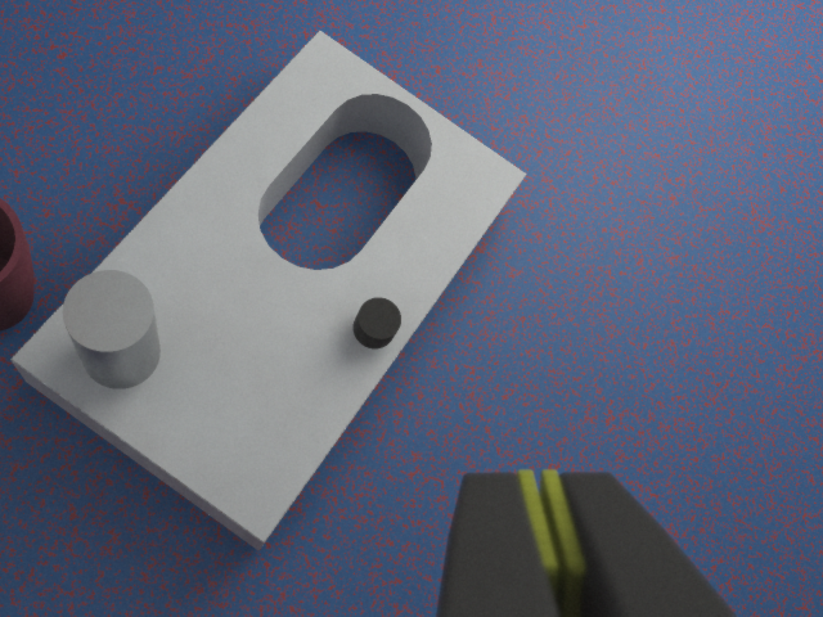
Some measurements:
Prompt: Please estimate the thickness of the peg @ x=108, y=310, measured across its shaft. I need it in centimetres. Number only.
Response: 3.1

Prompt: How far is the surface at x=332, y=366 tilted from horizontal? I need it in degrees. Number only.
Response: 0

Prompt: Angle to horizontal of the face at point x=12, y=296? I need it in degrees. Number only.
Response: 86

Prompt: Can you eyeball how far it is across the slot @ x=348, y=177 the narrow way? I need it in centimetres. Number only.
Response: 5.1

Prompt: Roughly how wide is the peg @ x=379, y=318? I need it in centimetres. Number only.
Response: 1.9

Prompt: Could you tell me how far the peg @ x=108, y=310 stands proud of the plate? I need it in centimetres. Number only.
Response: 5.0

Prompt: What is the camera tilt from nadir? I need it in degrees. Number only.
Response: 24

